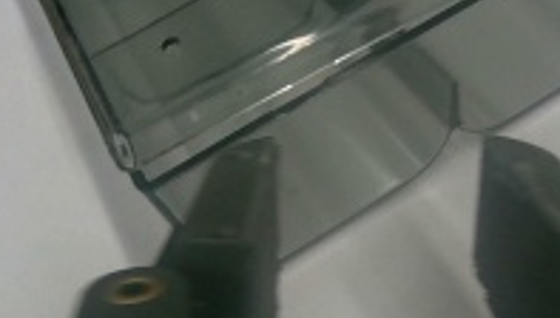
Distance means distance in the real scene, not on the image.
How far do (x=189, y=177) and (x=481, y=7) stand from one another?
0.195 ft

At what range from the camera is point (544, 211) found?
74mm

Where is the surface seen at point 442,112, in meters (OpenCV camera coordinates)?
(0.034, -0.010, 0.128)

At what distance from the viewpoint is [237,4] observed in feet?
0.617

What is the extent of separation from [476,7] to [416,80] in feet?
0.055

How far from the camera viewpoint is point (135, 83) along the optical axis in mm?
179

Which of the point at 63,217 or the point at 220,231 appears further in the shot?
the point at 63,217

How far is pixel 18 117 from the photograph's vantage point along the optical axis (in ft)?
0.619

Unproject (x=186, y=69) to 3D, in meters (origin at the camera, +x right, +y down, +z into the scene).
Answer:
(-0.026, -0.025, 0.177)

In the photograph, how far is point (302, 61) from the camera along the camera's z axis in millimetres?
105

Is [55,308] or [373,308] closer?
[373,308]

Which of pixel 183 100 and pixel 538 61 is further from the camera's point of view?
pixel 183 100

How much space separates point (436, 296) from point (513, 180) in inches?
1.85

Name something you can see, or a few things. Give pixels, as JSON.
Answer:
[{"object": "box", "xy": [331, 9]}]

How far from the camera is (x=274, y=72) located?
0.106 metres

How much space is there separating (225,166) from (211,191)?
1.3 cm

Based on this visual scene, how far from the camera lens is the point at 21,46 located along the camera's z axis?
8.16 inches

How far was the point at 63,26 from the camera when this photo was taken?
138mm
